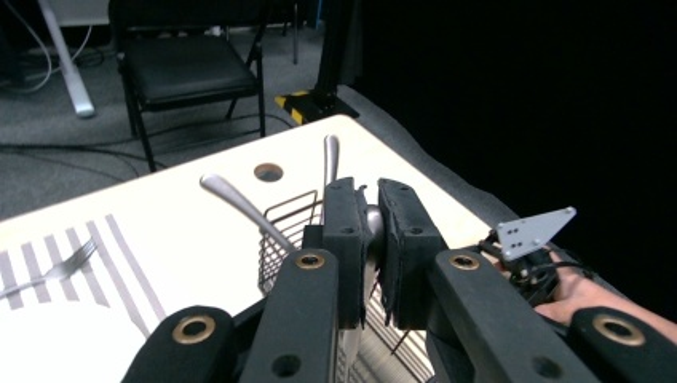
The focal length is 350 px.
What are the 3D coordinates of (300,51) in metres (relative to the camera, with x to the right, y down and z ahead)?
(-0.257, -0.993, 2.464)

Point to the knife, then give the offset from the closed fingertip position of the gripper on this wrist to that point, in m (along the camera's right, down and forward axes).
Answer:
(371,219), offset (-0.001, 0.001, -0.015)

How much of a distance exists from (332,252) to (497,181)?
4.751ft

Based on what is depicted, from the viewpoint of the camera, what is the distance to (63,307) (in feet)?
1.127

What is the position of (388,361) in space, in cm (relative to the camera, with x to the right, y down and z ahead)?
(5.9, 19.6, 39.4)

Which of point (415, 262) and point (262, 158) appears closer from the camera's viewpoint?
point (415, 262)

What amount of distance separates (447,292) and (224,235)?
1.492ft

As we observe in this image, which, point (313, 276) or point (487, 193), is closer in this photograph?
point (313, 276)

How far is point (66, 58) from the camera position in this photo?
167.1 centimetres

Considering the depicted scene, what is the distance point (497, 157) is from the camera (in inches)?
52.70

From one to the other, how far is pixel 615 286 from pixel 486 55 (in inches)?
35.61

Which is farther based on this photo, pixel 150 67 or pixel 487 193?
pixel 487 193

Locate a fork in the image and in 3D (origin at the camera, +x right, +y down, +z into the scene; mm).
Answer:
(72, 262), at (-313, 85, 405)

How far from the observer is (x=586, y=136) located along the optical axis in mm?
1062

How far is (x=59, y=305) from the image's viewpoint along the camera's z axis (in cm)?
34.4

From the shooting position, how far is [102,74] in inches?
73.36

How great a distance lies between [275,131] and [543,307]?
1.508 metres

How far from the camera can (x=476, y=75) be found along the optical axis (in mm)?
1290

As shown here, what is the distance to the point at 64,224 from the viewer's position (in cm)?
45.0
